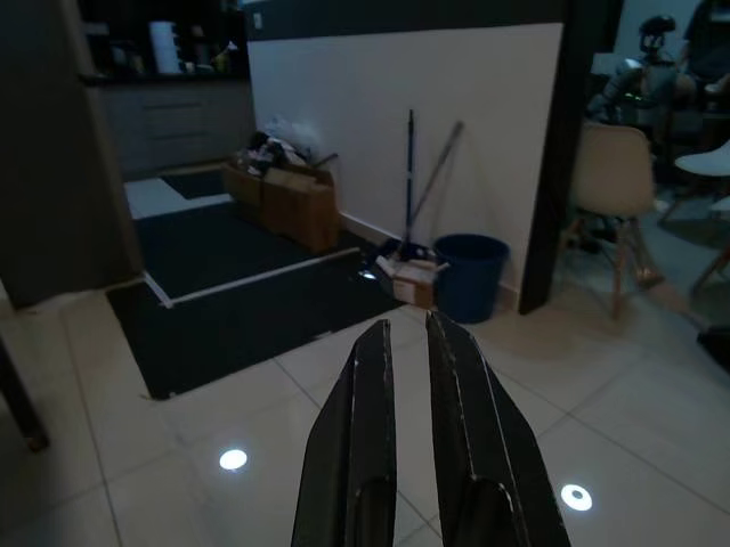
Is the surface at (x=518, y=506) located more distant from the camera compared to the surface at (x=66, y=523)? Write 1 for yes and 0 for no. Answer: 0
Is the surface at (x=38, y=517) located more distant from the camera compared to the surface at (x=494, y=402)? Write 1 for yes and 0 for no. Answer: 1
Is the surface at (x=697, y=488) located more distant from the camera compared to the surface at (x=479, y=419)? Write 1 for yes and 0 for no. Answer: 1
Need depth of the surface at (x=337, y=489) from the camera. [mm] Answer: ~65 millimeters.
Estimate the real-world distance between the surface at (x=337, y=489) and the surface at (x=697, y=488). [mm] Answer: ~1313 millimeters.
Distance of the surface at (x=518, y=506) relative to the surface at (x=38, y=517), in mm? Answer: ~1286 millimeters.
